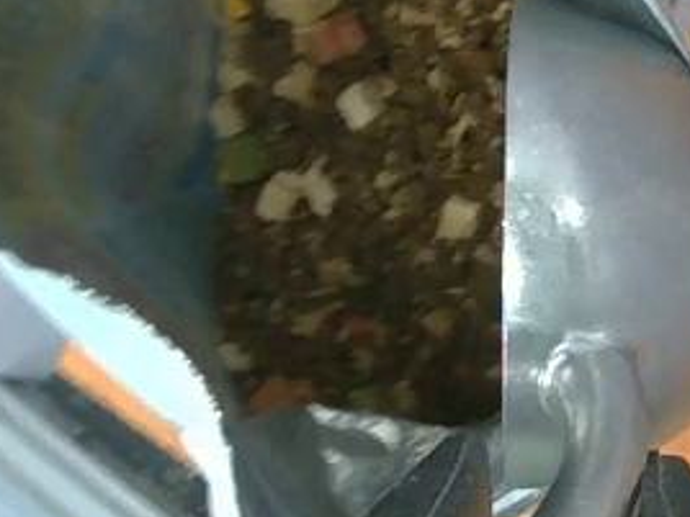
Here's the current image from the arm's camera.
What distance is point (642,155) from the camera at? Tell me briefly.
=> 158 mm from the camera.
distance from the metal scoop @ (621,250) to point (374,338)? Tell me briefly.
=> Estimated: 121 mm.
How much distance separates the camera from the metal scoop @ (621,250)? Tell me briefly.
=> I'd estimate 154 mm.
